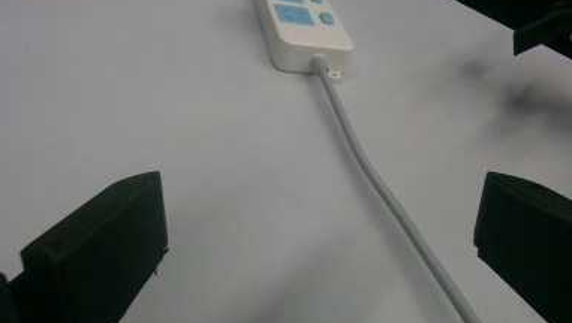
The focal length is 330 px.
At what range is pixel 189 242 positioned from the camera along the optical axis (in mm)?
174

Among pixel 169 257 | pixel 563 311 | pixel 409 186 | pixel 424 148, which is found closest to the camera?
pixel 563 311

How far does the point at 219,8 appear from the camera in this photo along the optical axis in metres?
0.334

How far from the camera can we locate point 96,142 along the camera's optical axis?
0.200 m

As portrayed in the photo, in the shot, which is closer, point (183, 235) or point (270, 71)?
point (183, 235)

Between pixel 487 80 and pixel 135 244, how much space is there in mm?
412

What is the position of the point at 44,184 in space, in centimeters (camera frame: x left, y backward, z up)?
(13.1, -17.6, -1.3)

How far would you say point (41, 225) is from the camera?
6.43 inches

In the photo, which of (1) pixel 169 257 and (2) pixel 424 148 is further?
(2) pixel 424 148

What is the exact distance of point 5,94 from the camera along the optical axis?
0.682 ft

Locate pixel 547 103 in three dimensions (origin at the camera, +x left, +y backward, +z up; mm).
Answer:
(-299, -365, 66)

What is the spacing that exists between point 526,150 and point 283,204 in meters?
0.249

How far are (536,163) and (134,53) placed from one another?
1.185 feet

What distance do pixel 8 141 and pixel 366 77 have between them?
279 millimetres

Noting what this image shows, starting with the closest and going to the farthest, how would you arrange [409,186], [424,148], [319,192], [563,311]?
[563,311], [319,192], [409,186], [424,148]

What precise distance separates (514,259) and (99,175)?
0.644 ft

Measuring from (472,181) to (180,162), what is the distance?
0.722ft

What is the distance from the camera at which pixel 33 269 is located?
5.4cm

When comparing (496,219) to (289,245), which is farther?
(289,245)

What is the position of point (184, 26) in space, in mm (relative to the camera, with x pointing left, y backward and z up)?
(93, -300, 125)

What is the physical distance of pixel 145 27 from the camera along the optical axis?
28.6 cm

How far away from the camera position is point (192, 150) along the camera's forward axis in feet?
0.700

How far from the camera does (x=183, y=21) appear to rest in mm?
304
